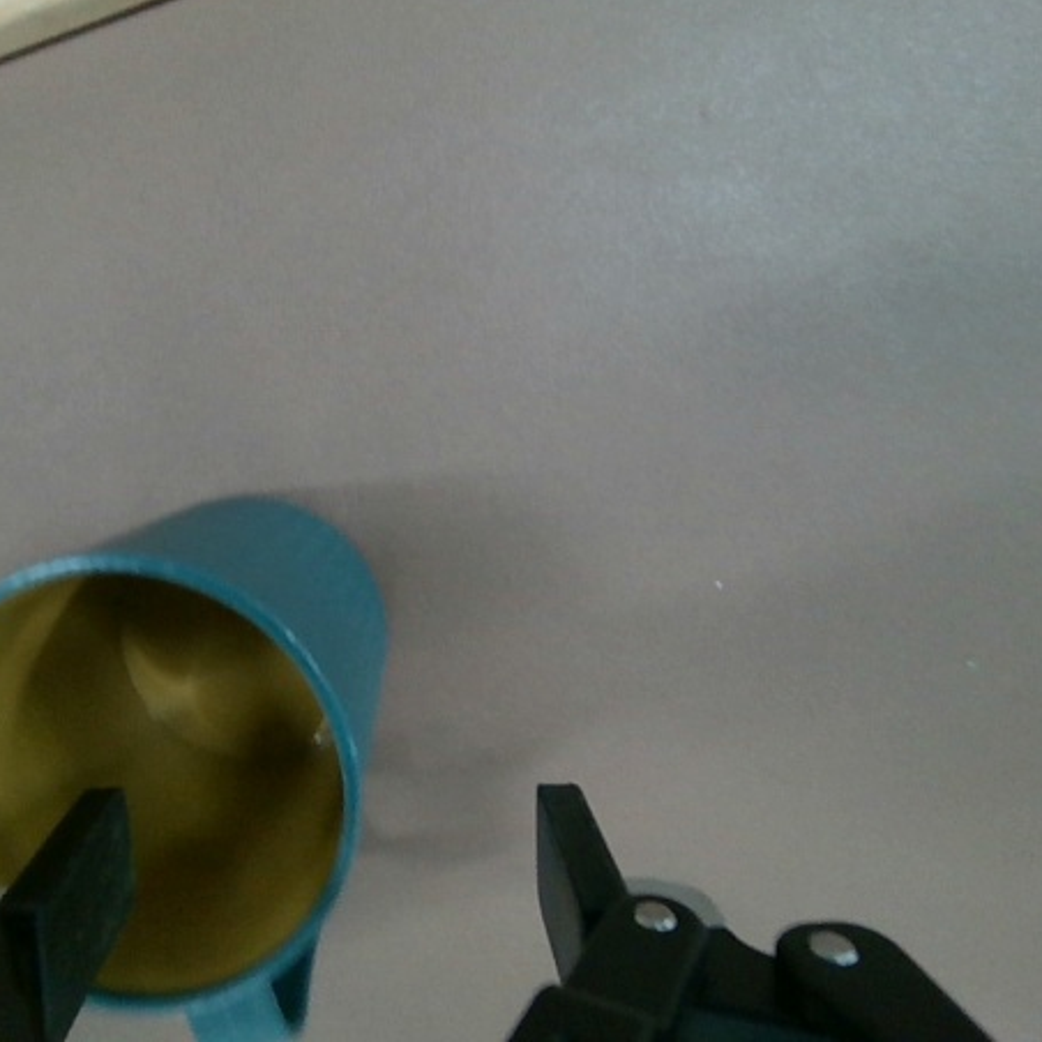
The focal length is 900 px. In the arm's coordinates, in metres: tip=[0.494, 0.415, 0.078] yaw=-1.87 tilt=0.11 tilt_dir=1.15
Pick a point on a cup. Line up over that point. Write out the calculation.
Cup: pixel (252, 602)
Where the gripper would land: (379, 683)
Gap right in the image ≈ -0.008 m
Gap up in the image ≈ 0.044 m
Image right, in the arm's axes = (cos(yaw), sin(yaw)) = (cos(-1.87), sin(-1.87)) = (-0.295, -0.956)
Image up, in the arm's axes = (-sin(yaw), cos(yaw)) = (0.956, -0.295)
Move = gap right · image right + gap up · image up = -0.008 · (-0.295, -0.956) + 0.044 · (0.956, -0.295) = (0.044, -0.005) m
New position = tip + move = (0.494, 0.415) + (0.044, -0.005) = (0.538, 0.410) m
Distance to move = √(0.044² + (-0.005)²) = 0.044 m
Lined up before the move (within 0.02 m)? 0.044 ≥ 0.02, so no
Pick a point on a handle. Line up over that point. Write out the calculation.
Handle: pixel (252, 1001)
Where the gripper would land: (379, 683)
Gap right in the image ≈ -0.014 m
Gap up in the image ≈ -0.033 m
Image right, in the arm's axes = (cos(yaw), sin(yaw)) = (cos(-1.87), sin(-1.87)) = (-0.295, -0.956)
Image up, in the arm's axes = (-sin(yaw), cos(yaw)) = (0.956, -0.295)
Move = gap right · image right + gap up · image up = -0.014 · (-0.295, -0.956) + (-0.033) · (0.956, -0.295) = (-0.027, 0.023) m
New position = tip + move = (0.494, 0.415) + (-0.027, 0.023) = (0.467, 0.438) m
Distance to move = √((-0.027)² + 0.023²) = 0.035 m
Lined up before the move (within 0.02 m)? 0.035 ≥ 0.02, so no
